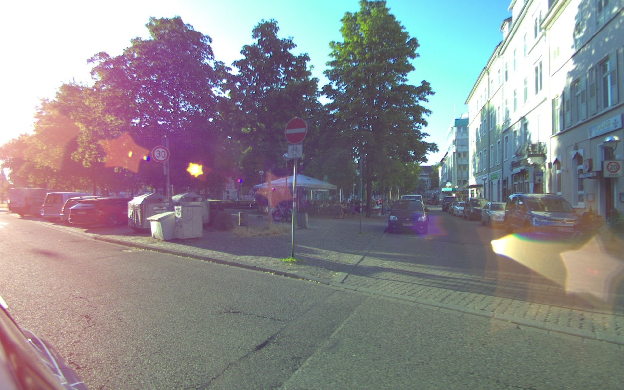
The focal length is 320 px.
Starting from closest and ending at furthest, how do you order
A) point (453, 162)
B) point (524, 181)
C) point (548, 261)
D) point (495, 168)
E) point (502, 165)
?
point (548, 261), point (524, 181), point (502, 165), point (495, 168), point (453, 162)

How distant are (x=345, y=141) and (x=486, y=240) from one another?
12152mm

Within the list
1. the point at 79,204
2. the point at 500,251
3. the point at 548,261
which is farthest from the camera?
the point at 79,204

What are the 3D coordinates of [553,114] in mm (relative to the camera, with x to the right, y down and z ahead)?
(16338, -5118, 21536)

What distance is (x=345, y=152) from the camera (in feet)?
65.1

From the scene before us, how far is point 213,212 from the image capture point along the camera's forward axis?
15538 millimetres

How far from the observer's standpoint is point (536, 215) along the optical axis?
473 inches

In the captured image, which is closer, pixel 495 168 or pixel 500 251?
pixel 500 251

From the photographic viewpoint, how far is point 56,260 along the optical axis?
7.88 m

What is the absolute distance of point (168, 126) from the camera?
16.9 m

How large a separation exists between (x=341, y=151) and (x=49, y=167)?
26.5 meters

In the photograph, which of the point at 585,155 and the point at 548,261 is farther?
the point at 585,155

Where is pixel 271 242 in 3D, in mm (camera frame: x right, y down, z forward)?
(-1087, 1462, 9933)

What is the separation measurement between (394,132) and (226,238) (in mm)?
14973

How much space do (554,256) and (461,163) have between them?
73384 mm

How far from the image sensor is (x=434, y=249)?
9523 millimetres

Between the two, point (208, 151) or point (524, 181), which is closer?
point (208, 151)

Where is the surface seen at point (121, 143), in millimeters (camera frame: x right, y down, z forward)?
(-10047, -2643, 17550)

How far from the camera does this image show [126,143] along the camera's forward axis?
60.2 feet

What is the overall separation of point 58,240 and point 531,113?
101 feet

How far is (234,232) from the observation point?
38.5ft

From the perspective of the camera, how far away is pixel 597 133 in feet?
52.9

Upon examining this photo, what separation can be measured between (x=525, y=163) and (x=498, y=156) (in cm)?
1203
